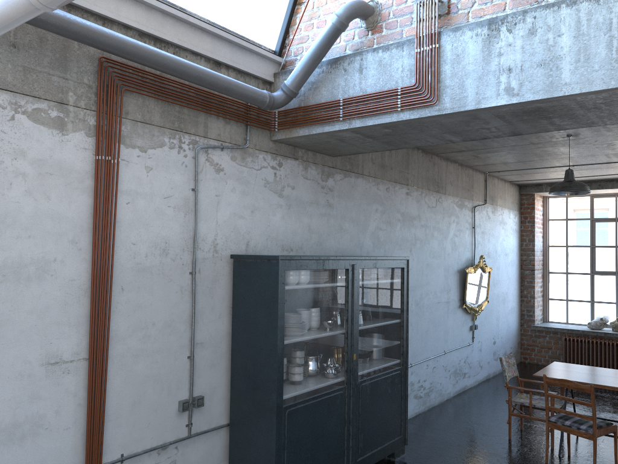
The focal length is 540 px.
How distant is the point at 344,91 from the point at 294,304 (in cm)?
193

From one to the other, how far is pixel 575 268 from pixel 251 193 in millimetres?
9464

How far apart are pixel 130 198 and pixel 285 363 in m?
1.86

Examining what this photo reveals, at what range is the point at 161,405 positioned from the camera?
423 centimetres

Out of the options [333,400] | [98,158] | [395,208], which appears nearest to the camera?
[98,158]

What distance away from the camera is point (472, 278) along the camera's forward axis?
929 cm

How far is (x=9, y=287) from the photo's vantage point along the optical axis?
3337 mm

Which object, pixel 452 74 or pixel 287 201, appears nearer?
pixel 452 74

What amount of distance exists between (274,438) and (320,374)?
78 cm

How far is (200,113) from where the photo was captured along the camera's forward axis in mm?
4583

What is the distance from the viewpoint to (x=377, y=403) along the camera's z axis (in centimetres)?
574

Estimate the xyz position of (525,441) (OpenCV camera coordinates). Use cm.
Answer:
(272, 263, 671)

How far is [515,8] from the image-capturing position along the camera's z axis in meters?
3.98

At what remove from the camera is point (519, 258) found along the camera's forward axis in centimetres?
1181

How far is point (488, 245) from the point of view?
1023 cm

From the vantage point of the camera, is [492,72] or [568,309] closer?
[492,72]

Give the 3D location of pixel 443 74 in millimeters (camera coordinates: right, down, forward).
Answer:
(1054, -1239, 4200)

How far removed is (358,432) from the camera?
214 inches

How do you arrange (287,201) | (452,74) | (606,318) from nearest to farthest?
(452,74), (287,201), (606,318)

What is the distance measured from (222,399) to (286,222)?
5.97 feet

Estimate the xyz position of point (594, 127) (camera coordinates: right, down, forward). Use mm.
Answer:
(3472, -1265, 6503)

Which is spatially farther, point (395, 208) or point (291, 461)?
point (395, 208)

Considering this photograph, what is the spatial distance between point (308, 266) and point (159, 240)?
132 centimetres
